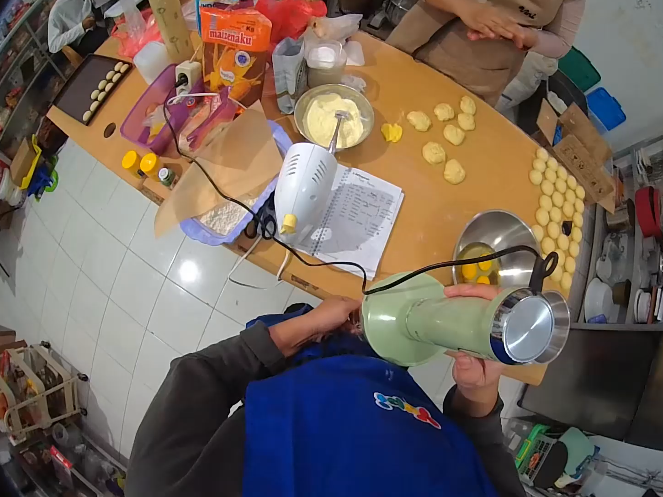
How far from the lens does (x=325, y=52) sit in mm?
521

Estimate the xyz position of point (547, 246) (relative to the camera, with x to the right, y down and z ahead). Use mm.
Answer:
(621, -3, 636)

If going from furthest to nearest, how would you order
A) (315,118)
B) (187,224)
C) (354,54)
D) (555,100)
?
(555,100), (354,54), (315,118), (187,224)

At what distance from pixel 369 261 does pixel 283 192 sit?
243 millimetres

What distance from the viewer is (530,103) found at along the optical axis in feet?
5.516

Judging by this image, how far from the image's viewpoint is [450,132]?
63.5 cm

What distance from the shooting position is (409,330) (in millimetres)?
317

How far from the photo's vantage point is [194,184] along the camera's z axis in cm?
50.3

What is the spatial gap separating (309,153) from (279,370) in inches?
12.35

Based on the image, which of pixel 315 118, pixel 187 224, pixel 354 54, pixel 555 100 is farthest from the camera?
pixel 555 100

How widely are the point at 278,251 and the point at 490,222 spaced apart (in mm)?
445

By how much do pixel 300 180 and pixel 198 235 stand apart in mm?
227

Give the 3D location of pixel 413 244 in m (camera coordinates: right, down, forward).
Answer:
(0.180, -0.008, 0.601)

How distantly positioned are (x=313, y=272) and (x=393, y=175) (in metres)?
0.282

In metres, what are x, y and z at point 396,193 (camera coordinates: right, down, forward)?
(0.141, -0.120, 0.592)

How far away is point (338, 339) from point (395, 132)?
48.8 cm

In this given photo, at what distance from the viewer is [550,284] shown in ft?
2.056

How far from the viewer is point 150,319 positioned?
1141mm

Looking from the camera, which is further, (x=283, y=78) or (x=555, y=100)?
(x=555, y=100)

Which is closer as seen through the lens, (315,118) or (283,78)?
(283,78)

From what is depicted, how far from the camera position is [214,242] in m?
0.487

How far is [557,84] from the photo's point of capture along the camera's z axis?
160.8cm
